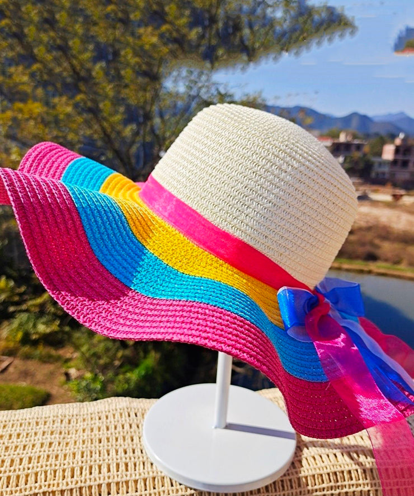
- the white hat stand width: 13.4 centimetres
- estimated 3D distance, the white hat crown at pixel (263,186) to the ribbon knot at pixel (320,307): 12.0 centimetres
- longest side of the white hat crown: 16.4 centimetres
